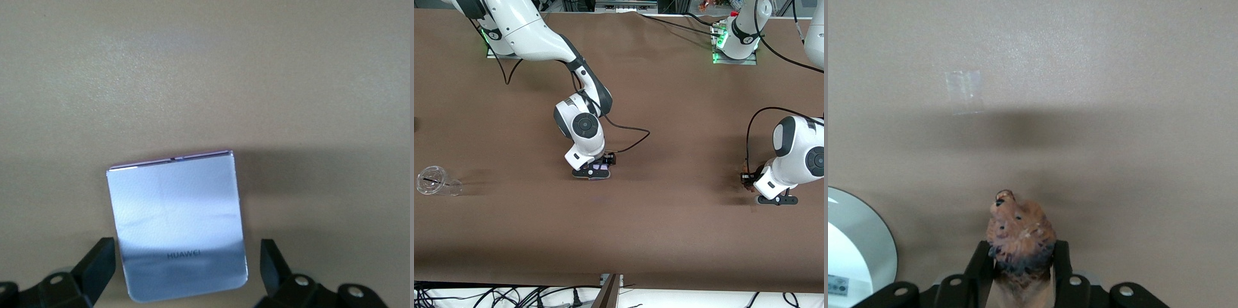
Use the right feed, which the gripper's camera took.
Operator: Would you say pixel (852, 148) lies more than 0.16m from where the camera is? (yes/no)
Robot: yes
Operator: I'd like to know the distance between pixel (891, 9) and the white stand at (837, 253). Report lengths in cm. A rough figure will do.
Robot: 16cm
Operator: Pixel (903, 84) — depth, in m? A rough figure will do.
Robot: 0.20m
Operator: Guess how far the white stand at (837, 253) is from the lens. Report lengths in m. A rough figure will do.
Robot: 0.19m
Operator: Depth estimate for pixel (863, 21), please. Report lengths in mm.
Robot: 195mm
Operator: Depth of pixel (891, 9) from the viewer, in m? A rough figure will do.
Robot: 0.19m
